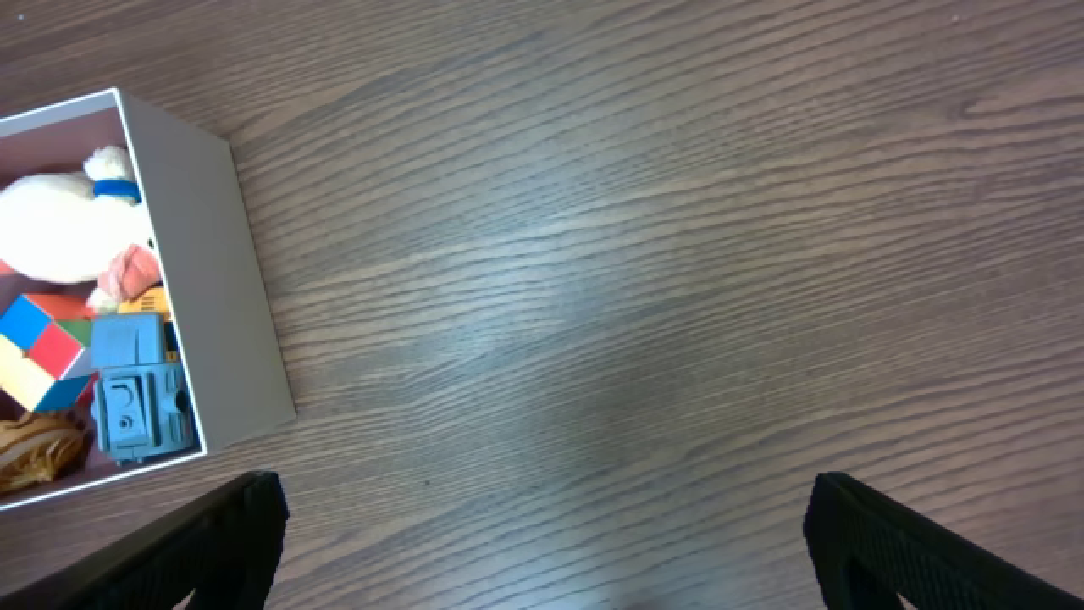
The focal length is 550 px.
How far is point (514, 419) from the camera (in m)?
0.354
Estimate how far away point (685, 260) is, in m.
0.349
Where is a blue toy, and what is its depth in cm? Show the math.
Position in the image: (141, 412)
Edge pixels: (125, 315), (148, 455)
Size in pixels = √((148 - 125)² + (455 - 315)²) = 142 px
True size ≈ 7.7 cm
Depth = focal length × true size / size in pixels = 550 × 7.7 / 142 = 29.8 cm
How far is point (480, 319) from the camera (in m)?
0.355
